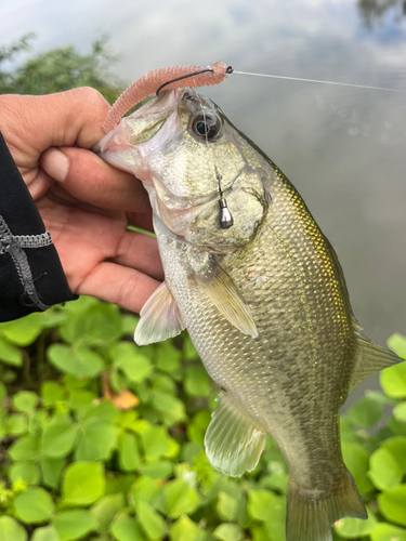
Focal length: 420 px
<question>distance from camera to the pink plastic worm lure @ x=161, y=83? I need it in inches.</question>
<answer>9.1 in</answer>
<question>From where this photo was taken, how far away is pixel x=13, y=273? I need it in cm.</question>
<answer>27.9 cm</answer>
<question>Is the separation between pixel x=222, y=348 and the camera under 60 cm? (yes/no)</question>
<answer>Yes</answer>
